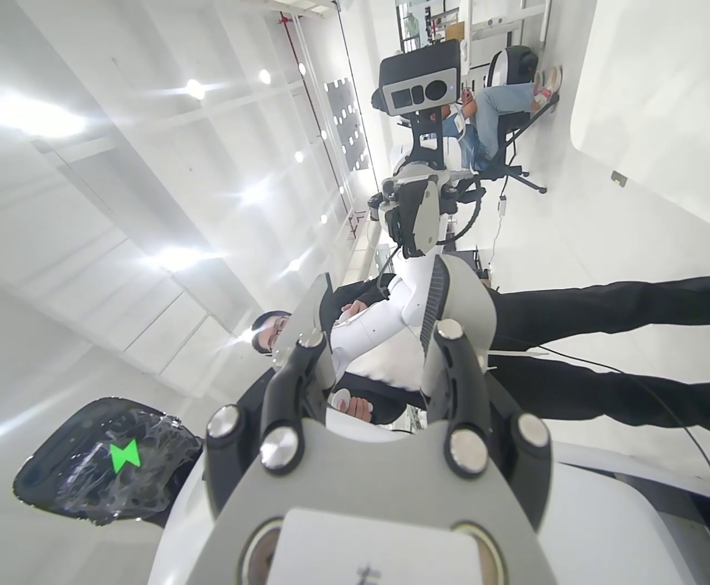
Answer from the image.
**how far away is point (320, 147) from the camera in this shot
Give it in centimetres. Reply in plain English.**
Point (320, 147) is at a depth of 527.1 cm.

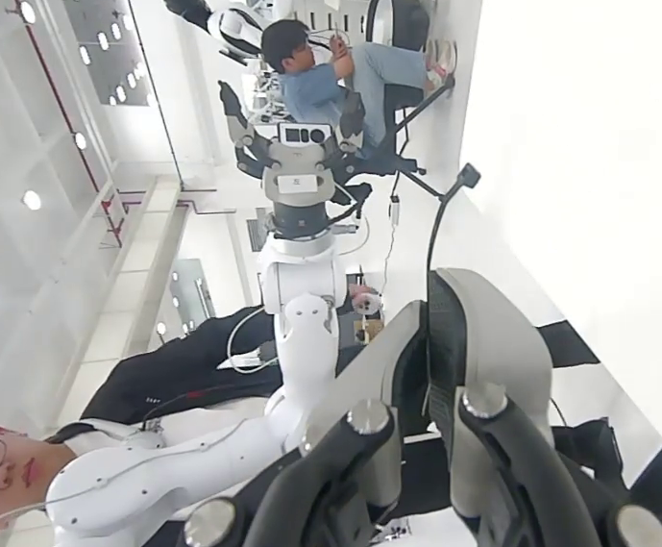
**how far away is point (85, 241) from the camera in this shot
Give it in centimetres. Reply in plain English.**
Point (85, 241) is at a depth of 583.2 cm.

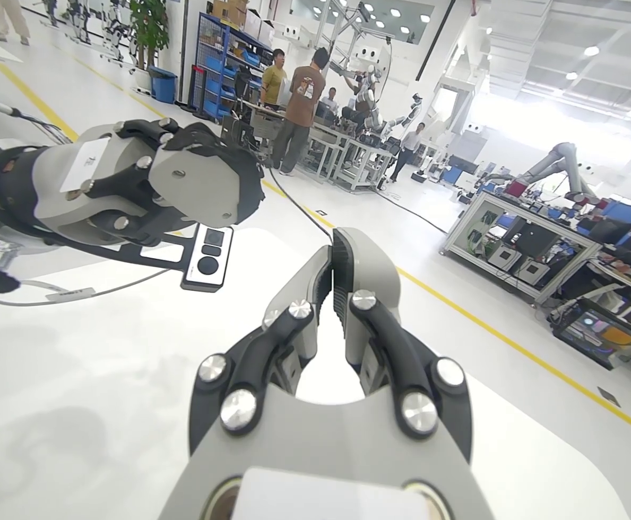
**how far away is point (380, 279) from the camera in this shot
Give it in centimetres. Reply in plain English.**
Point (380, 279) is at a depth of 9.3 cm.

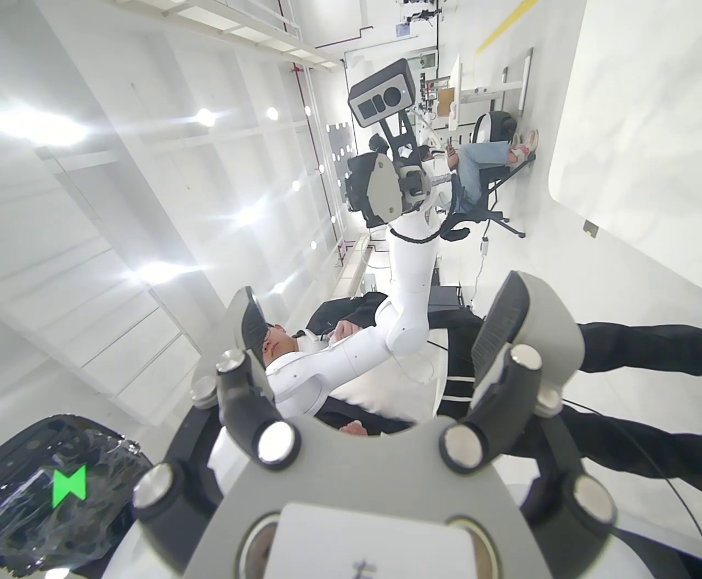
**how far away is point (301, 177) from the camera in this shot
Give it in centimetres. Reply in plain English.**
Point (301, 177) is at a depth of 495.4 cm.

